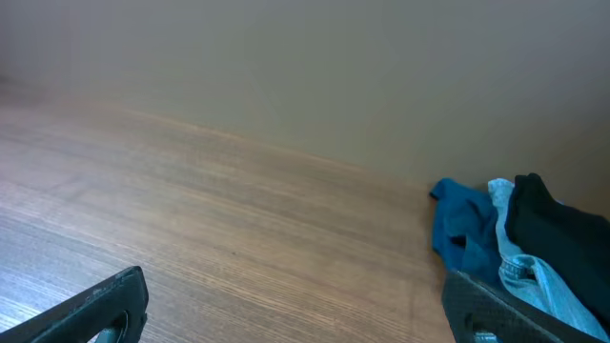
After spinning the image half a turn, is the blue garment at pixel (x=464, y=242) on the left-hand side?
yes
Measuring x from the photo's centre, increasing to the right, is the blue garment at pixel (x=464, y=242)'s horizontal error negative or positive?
positive
